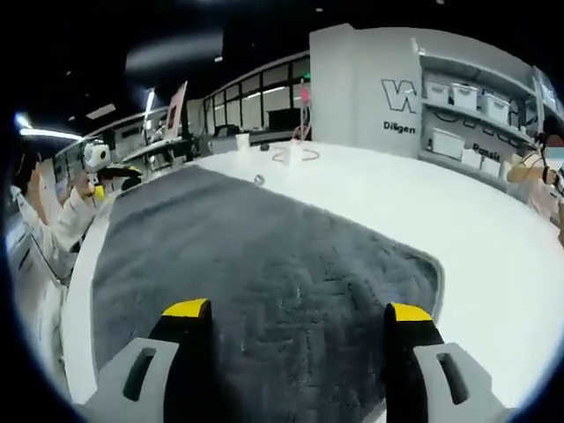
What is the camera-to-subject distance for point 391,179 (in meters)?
0.377
